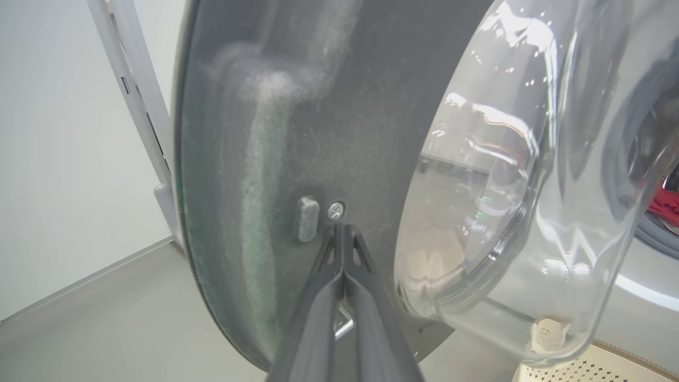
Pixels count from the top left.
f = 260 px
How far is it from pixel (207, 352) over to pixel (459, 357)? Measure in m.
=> approx 0.47 m
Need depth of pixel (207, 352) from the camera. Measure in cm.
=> Estimated at 49 cm.
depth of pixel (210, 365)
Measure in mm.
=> Estimated at 465 mm.
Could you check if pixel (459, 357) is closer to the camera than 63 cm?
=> Yes
